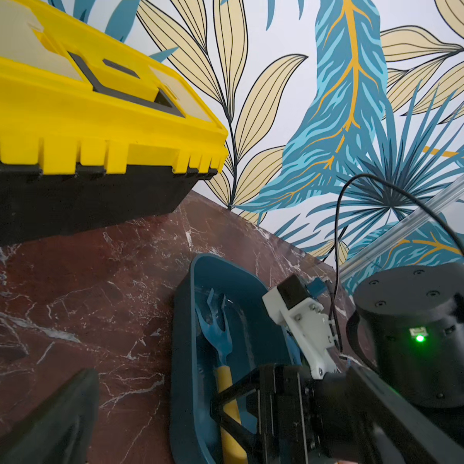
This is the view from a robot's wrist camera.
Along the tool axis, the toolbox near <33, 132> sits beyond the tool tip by 5 in.
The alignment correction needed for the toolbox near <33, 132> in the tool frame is 5 in left and 3 in up.
